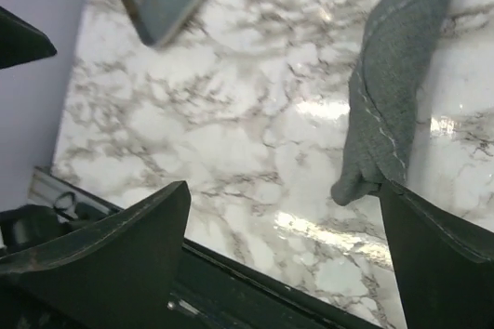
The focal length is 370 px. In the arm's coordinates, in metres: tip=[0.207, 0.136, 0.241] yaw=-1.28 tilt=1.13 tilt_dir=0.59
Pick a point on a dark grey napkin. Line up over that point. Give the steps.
Dark grey napkin: at (402, 30)
Where the gripper would land: (423, 197)
Offset right in the picture ≈ 0.006 m (measured in the arm's xy plane; from this camera angle, the point appears left of the landing spot)
Offset up in the picture ≈ 0.141 m
Picture right, in the arm's axes = (cos(yaw), sin(yaw)) = (cos(-1.28), sin(-1.28)) = (0.287, -0.958)
Picture up, in the arm's axes = (-sin(yaw), cos(yaw)) = (0.958, 0.287)
Move = offset right · picture right + offset up · picture up = 0.006 · (0.287, -0.958) + 0.141 · (0.958, 0.287) = (0.137, 0.035) m
New position = tip + move = (0.207, 0.136) + (0.137, 0.035) = (0.344, 0.171) m
Distance to move = √(0.137² + 0.035²) = 0.141 m
Lined up already (within 0.02 m)? 0.141 ≥ 0.02, so no
